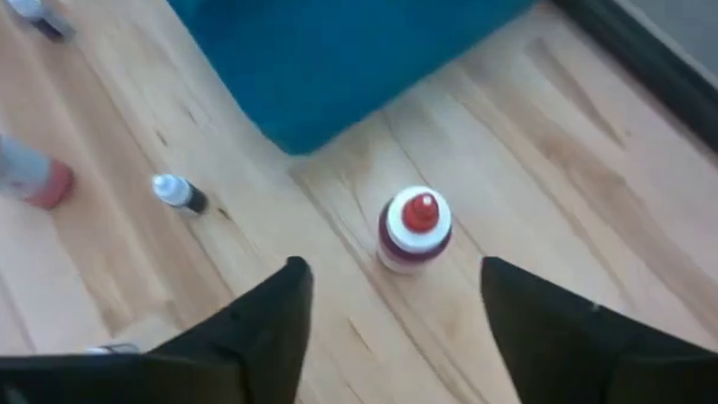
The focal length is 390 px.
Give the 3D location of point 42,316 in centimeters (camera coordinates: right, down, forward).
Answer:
(-20.8, 7.5, 25.1)

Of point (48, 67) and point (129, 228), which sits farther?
point (48, 67)

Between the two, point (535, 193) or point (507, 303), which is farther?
point (535, 193)

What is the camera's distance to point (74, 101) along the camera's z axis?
296 millimetres

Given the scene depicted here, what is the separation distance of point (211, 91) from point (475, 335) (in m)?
0.257

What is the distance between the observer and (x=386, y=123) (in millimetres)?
283

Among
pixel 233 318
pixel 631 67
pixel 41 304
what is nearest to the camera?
pixel 233 318

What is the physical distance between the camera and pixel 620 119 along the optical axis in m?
0.278

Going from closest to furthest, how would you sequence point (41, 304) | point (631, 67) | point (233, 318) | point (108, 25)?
1. point (233, 318)
2. point (41, 304)
3. point (631, 67)
4. point (108, 25)

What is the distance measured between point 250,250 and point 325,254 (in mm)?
51

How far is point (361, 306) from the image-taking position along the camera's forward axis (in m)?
0.248

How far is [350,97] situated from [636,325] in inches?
7.61

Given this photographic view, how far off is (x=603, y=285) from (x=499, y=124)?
0.420 ft

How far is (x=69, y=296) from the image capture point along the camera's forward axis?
0.254 metres

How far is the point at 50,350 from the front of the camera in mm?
245

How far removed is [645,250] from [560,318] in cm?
23.8

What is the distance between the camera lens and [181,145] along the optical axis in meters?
0.283

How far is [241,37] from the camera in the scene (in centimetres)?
30.6

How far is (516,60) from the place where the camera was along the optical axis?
29.4cm

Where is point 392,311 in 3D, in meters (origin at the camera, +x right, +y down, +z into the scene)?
(0.021, 0.070, 0.246)

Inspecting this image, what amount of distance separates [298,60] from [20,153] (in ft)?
0.622

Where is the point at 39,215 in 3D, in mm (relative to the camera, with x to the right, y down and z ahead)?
(-225, 9, 271)
